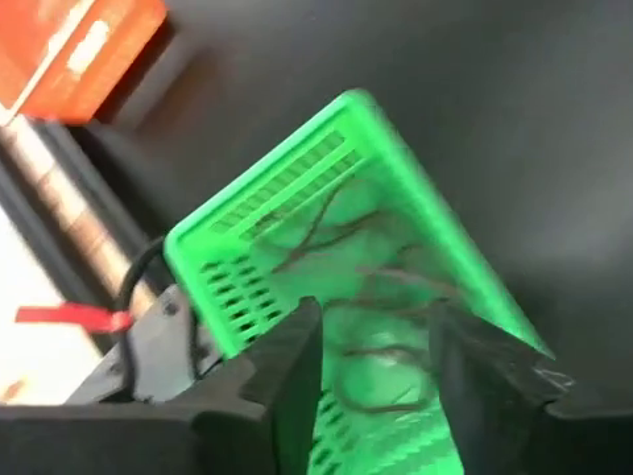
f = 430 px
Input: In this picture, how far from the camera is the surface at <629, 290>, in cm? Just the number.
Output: 19.5
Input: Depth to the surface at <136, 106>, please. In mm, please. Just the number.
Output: 281
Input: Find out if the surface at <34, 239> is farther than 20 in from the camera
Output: No
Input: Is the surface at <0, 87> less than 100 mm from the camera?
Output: No
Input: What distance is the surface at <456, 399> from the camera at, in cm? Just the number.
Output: 8.4
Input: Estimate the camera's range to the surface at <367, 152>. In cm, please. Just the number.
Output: 22.0
